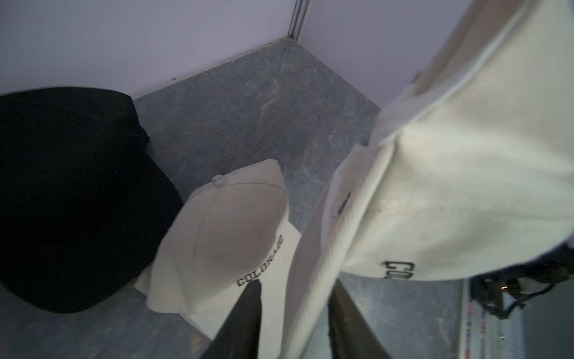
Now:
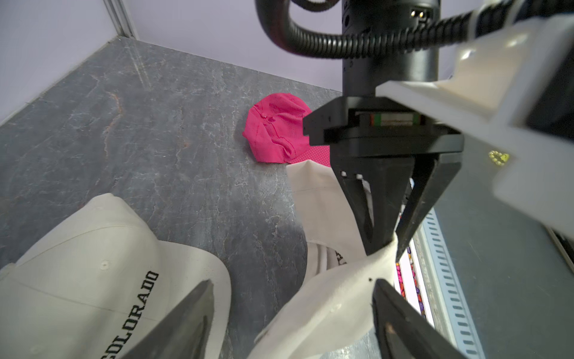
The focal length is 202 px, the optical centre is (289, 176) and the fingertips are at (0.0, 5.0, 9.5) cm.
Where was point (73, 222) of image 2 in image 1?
[258, 170]
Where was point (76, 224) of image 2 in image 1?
[260, 173]
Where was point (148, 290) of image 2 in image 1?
[277, 248]
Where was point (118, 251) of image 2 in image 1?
[279, 209]
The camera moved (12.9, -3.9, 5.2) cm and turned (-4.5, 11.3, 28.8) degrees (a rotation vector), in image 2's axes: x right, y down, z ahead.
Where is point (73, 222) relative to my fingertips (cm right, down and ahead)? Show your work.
Same point in image 1: (258, 170)
Lens distortion: small
Without the rotation = (258, 170) rotated by (4.5, -11.3, -28.8) degrees = (214, 181)
Disparity in x = 214 − 73 = 141 px
Pixels from centre = 214 − 289 = -75 px
Depth = (focal length × move right − pixels from centre × move ahead) / disparity = (202 × 12.9 − (-75) × 5.2) / 141 = (2605.8 − (-390)) / 141 = 2995.8 / 141 = 21.2 cm
Right of the camera ≈ -22.8 cm
Down from the camera ≈ 4.5 cm
Offset = (right, down, depth) − fingertips = (-22.8, 4.5, 21.2) − (0.0, 5.0, 9.5) = (-22.8, -0.5, 11.7) cm
Between the fingers? no
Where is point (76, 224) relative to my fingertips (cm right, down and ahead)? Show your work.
Same point in image 1: (260, 173)
Lens distortion: small
Without the rotation = (260, 173) rotated by (4.5, -11.3, -28.8) degrees = (218, 182)
Disparity in x = 218 − 76 = 142 px
Pixels from centre = 218 − 289 = -71 px
Depth = (focal length × move right − pixels from centre × move ahead) / disparity = (202 × 12.9 − (-71) × 5.2) / 142 = (2605.8 − (-369.2)) / 142 = 2975 / 142 = 21.0 cm
Right of the camera ≈ -22.2 cm
Down from the camera ≈ 4.6 cm
Offset = (right, down, depth) − fingertips = (-22.2, 4.6, 21.0) − (0.0, 5.0, 9.5) = (-22.2, -0.4, 11.5) cm
Between the fingers? no
